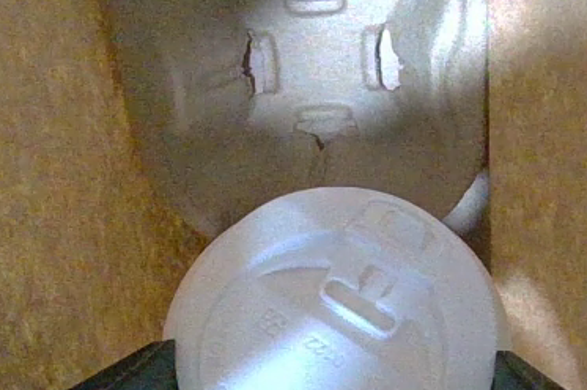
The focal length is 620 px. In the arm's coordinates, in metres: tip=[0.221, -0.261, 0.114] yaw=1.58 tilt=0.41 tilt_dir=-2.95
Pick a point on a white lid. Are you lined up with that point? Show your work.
White lid: pixel (335, 327)
Going straight down, the gripper lands at: (331, 359)
Offset right in the image ~ 0.003 m
Offset up in the image ~ 0.017 m
Image right, in the arm's axes = (cos(yaw), sin(yaw)) = (cos(1.58), sin(1.58)) = (-0.009, 1.000)
Image up, in the arm's axes = (-sin(yaw), cos(yaw)) = (-1.000, -0.009)
Move = offset right * image right + offset up * image up = 0.003 * (-0.009, 1.000) + 0.017 * (-1.000, -0.009) = (-0.017, 0.003) m
Goal = tip + move = (0.221, -0.261) + (-0.017, 0.003) = (0.204, -0.258) m
Distance to move = sqrt((-0.017)**2 + 0.003**2) = 0.017 m
Lined up (within 0.02 m)? 0.017 < 0.02, so yes
